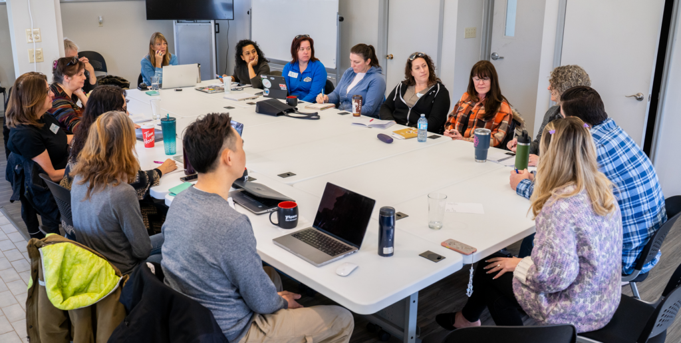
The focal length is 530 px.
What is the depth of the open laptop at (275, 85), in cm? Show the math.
Edges: (263, 91), (288, 91)
Real size ~ 22.6 cm
Apparent size = 288 - 263 = 25 px
Distance from the camera = focal length * real size / apparent size = 530 * 22.6 / 25 = 479.1 cm
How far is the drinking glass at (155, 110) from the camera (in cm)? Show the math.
Edges: (155, 98), (155, 120)
Real size ~ 16.3 cm
Apparent size = 120 - 98 = 22 px
Distance from the camera = focal length * real size / apparent size = 530 * 16.3 / 22 = 392.7 cm
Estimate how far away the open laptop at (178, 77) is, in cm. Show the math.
Edges: (162, 77), (198, 74)
Real size ~ 37.6 cm
Apparent size = sqrt((198 - 162)**2 + (77 - 74)**2) = 36 px
Distance from the camera = focal length * real size / apparent size = 530 * 37.6 / 36 = 553.6 cm
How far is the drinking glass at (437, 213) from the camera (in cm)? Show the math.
Edges: (437, 192), (437, 229)
Real size ~ 14.6 cm
Apparent size = 229 - 192 = 37 px
Distance from the camera = focal length * real size / apparent size = 530 * 14.6 / 37 = 209.1 cm
